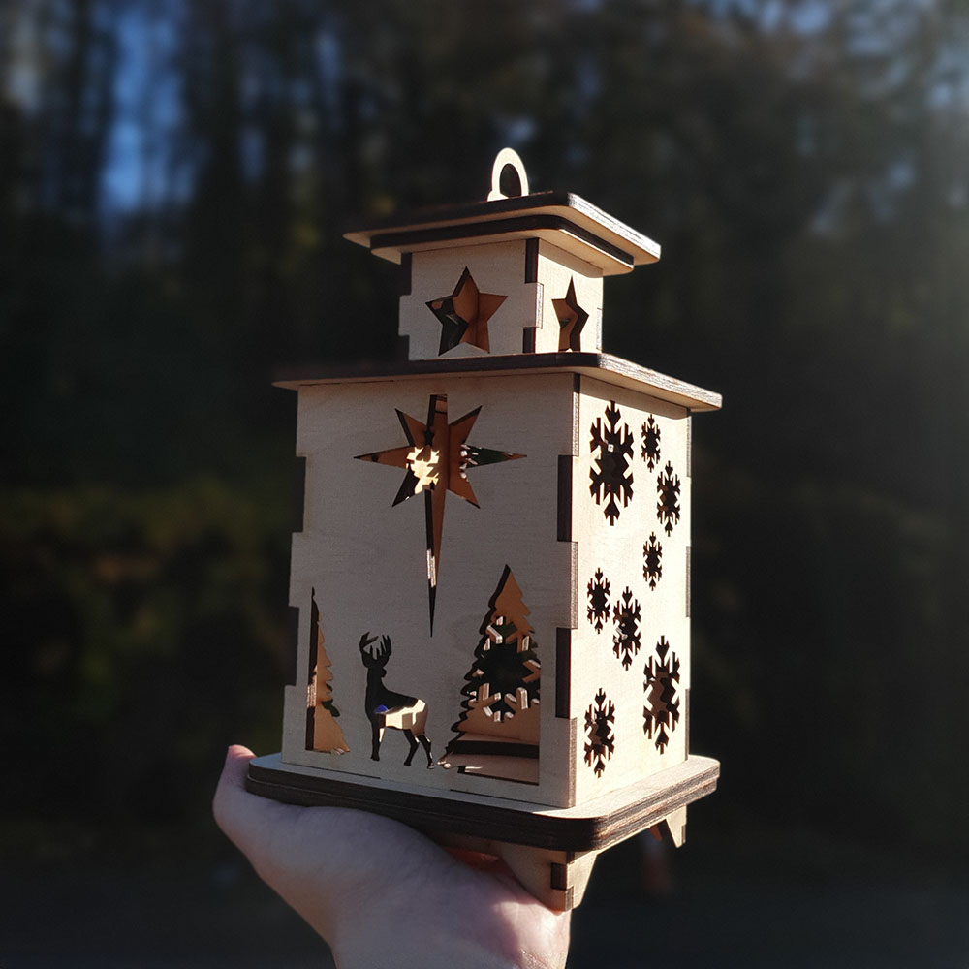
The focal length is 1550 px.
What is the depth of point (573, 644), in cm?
38.9
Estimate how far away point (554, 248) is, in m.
0.43
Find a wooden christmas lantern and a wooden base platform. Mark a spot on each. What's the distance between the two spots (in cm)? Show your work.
Wooden christmas lantern: pixel (498, 555), depth ~ 39.9 cm
Wooden base platform: pixel (502, 820), depth ~ 38.6 cm
Offset across the image ~ 6.5 cm
Depth offset = 39.9 - 38.6 = 1.3 cm
Straight-line distance = sqrt(offset across the image**2 + depth offset**2) = sqrt(6.5**2 + 1.3**2) = 6.6 cm
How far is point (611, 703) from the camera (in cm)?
41.0
